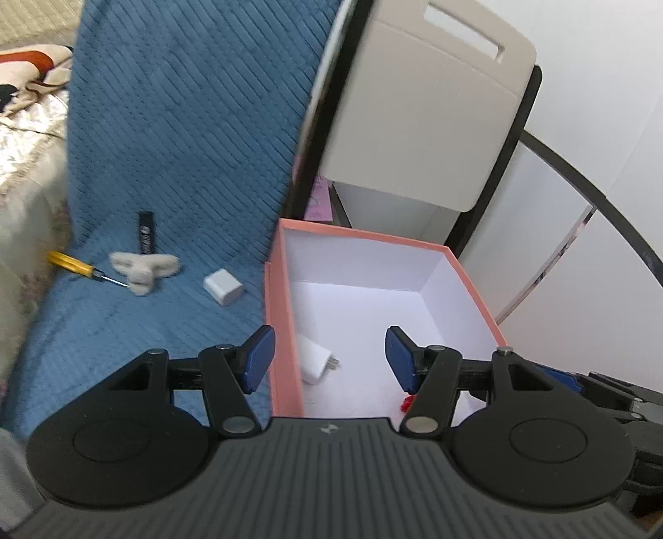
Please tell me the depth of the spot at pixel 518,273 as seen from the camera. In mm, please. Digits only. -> 502
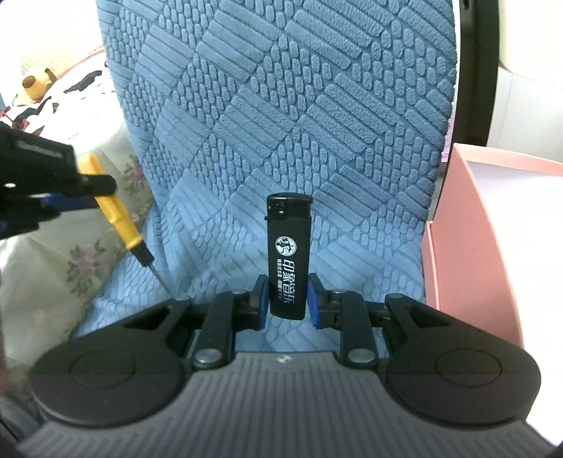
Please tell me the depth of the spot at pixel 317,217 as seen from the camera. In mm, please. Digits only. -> 280
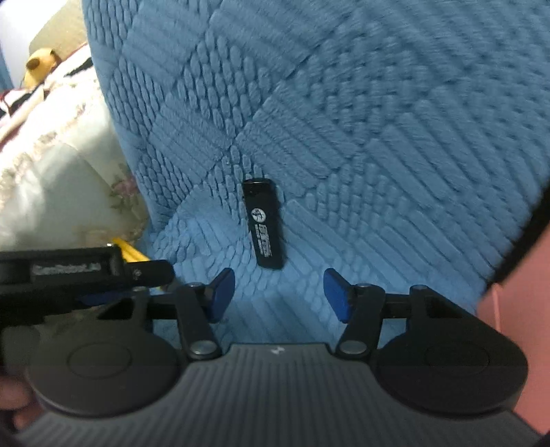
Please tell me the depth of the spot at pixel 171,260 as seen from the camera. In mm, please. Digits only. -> 234
